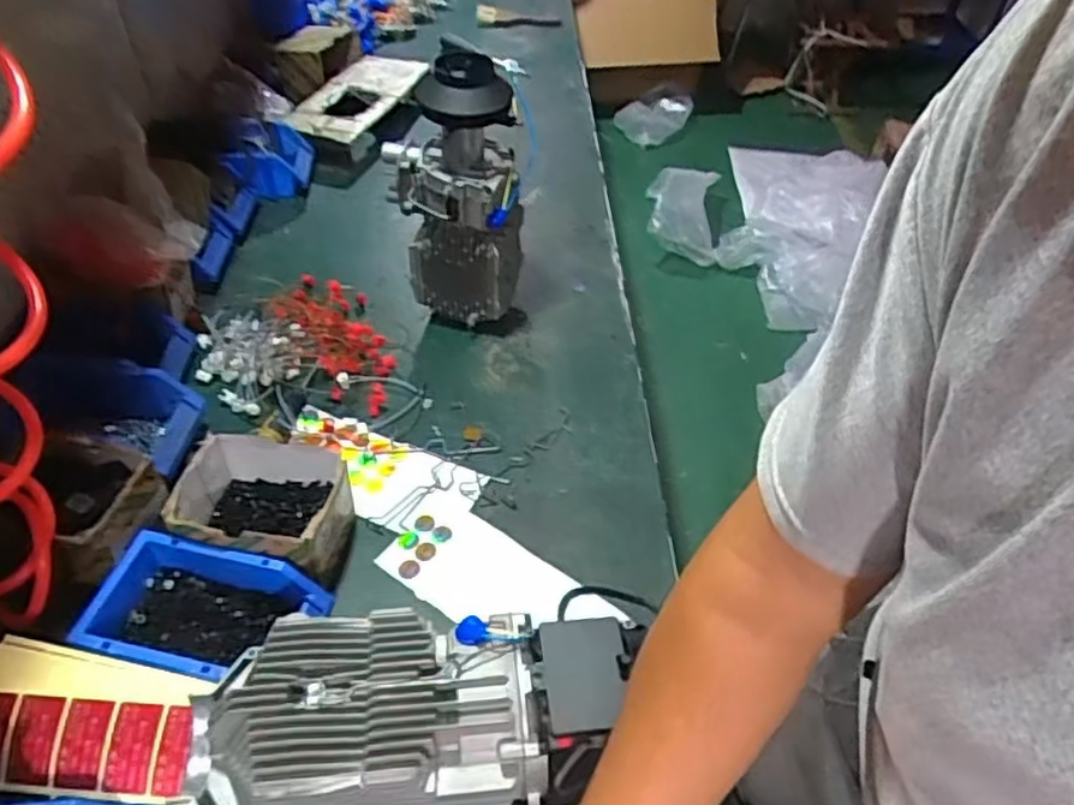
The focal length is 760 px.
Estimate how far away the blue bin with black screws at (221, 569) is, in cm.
67.8
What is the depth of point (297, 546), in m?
0.704
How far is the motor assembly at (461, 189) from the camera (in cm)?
94.2
